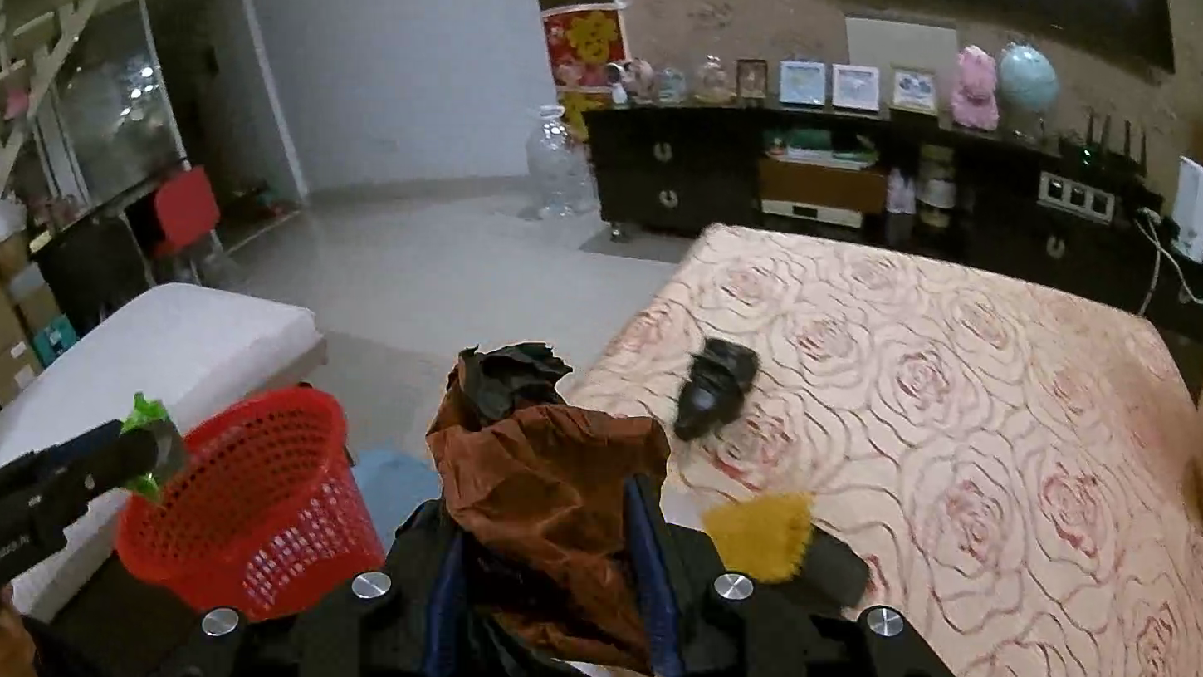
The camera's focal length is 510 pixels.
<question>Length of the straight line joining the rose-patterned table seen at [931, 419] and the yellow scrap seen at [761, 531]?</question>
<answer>Best guess: 21.3 cm.</answer>
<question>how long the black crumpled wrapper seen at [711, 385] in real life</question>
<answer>Around 7.0 cm long.</answer>
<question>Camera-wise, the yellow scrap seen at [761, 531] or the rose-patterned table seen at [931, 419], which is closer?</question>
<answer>Pretty sure it's the yellow scrap.</answer>
